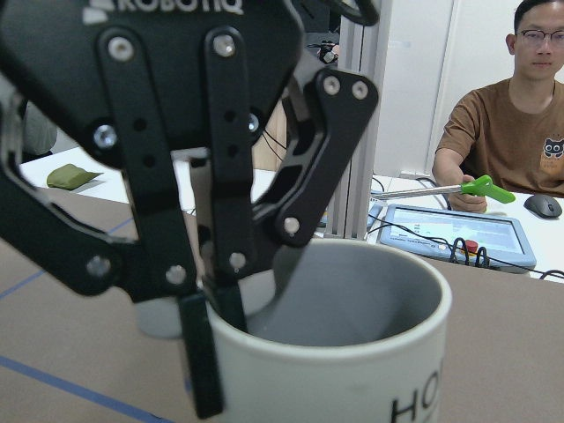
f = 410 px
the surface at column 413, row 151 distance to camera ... 98.1 in
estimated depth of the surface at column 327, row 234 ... 26.3 in
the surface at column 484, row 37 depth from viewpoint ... 84.6 in
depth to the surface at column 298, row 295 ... 7.0 in
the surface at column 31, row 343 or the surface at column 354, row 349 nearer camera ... The surface at column 354, row 349
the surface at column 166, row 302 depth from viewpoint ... 4.5 in
